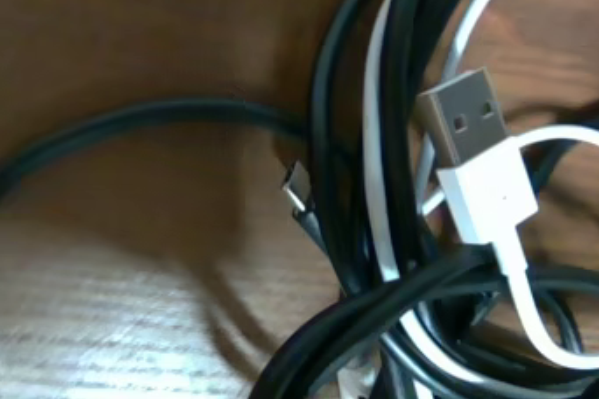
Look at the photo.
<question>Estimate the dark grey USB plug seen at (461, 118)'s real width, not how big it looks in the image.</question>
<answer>12 millimeters.</answer>
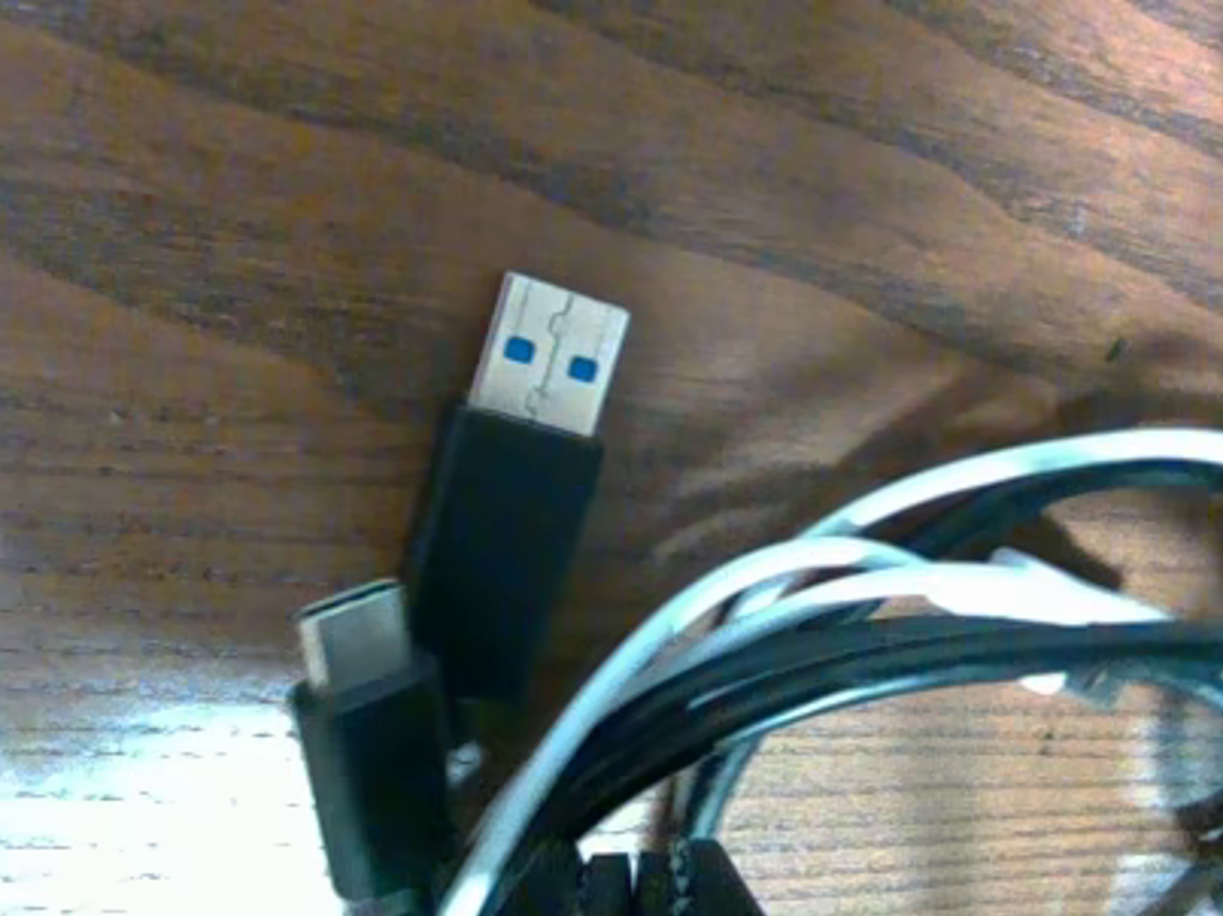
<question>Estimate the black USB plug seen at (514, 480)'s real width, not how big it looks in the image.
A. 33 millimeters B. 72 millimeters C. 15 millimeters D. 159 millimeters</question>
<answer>C. 15 millimeters</answer>
